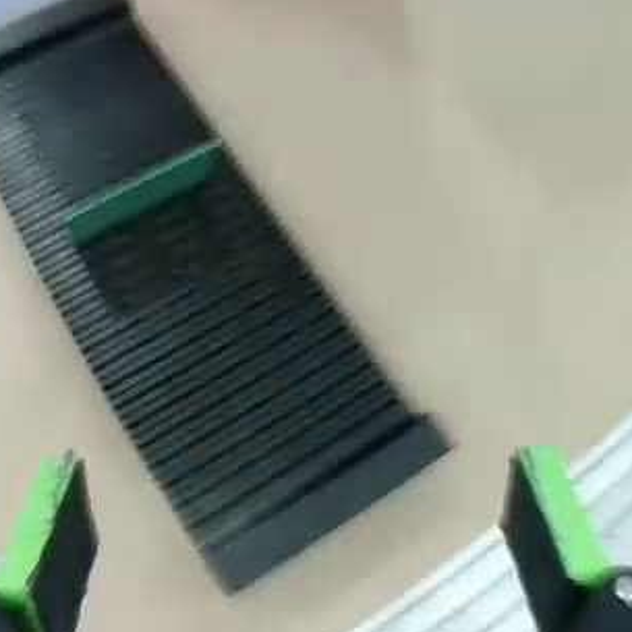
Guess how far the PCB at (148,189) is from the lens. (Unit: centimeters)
52.8 cm
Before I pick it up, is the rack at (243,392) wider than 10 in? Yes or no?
no
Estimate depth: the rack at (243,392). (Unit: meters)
0.505 m
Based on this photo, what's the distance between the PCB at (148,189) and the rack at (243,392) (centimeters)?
15.9 cm
